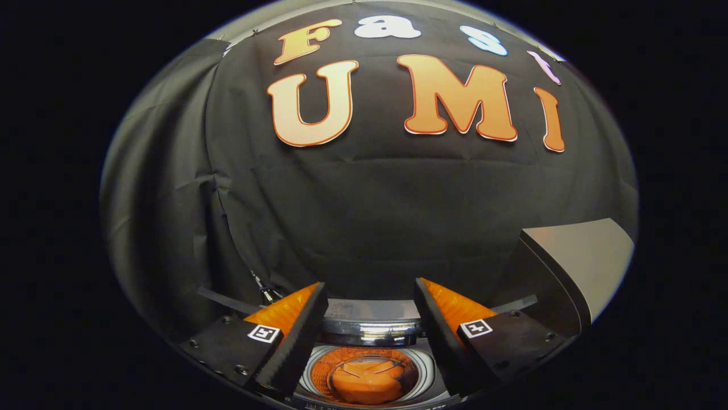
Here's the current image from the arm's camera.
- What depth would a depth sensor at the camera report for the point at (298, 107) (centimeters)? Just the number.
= 47.1
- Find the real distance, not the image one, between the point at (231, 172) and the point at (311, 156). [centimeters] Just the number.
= 34.7
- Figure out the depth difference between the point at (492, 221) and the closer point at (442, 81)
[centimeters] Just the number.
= 16.4
